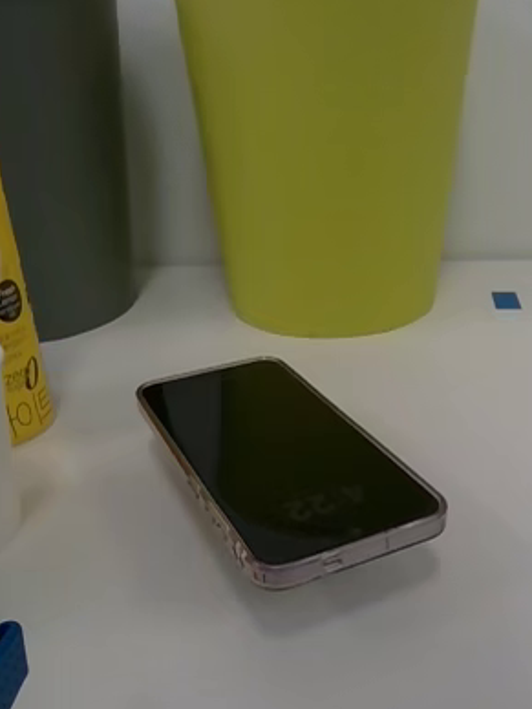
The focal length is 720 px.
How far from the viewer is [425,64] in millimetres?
432

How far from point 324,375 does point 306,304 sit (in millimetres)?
65

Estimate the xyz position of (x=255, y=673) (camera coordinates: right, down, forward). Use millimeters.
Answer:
(-4, 110, 238)

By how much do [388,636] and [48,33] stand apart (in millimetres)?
393

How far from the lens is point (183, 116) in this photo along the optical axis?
614mm

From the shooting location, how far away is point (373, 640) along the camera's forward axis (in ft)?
0.81

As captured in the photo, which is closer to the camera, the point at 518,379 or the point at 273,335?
the point at 518,379

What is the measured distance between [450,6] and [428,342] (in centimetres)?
20.0

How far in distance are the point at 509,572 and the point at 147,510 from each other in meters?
0.16

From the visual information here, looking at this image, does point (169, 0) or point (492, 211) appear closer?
point (169, 0)

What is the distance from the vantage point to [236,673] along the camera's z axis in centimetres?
23.8

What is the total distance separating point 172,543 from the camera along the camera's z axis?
1.006 feet

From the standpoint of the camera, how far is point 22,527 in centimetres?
32.4

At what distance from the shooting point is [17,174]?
47.2 cm

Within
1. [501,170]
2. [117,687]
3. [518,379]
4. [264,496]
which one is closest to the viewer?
[117,687]

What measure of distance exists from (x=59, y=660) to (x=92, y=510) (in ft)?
0.30

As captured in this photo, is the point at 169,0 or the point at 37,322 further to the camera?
the point at 169,0

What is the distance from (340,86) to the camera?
42.4cm

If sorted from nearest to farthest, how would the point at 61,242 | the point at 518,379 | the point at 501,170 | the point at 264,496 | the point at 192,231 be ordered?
the point at 264,496 < the point at 518,379 < the point at 61,242 < the point at 501,170 < the point at 192,231

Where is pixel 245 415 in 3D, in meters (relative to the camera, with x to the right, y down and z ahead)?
(-0.009, 0.028, 0.328)

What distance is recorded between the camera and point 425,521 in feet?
0.82

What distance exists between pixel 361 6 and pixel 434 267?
0.19 m

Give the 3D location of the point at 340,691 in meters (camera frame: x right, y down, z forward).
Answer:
(0.025, 0.112, 0.228)
